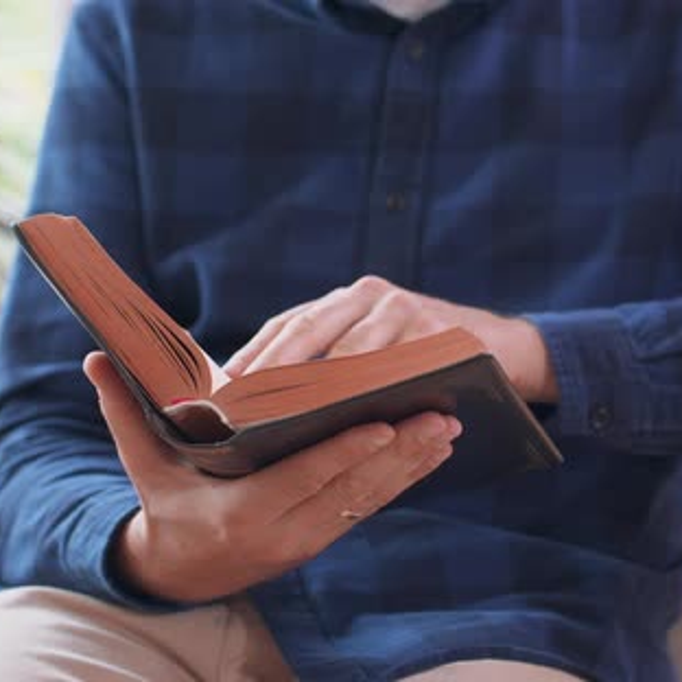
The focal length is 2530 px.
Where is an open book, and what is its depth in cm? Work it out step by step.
Position in the image: (269, 394)
Opposite edges: (20, 241), (554, 447)
Span in the image = sqrt((554 - 20)^2 + (447 - 241)^2) = 572 px
Actual span ≈ 26.0 cm
Depth = focal length * actual span / span in the image = 2530 * 26.0 / 572 = 115.0 cm
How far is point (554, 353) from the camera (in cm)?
137.7
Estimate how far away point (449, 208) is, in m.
1.537
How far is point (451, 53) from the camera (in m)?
1.563
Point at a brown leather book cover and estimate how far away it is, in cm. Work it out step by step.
Position in the image: (291, 431)
Opposite edges: (29, 256), (558, 462)
Span in the image = sqrt((558 - 29)^2 + (462 - 256)^2) = 568 px
Actual span ≈ 26.1 cm
Depth = focal length * actual span / span in the image = 2530 * 26.1 / 568 = 116.3 cm
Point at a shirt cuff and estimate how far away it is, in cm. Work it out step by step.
Position in the image: (593, 374)
Opposite edges: (569, 313), (621, 447)
Span in the image = sqrt((621 - 569)^2 + (447 - 313)^2) = 144 px
Actual span ≈ 7.8 cm
Depth = focal length * actual span / span in the image = 2530 * 7.8 / 144 = 137.0 cm
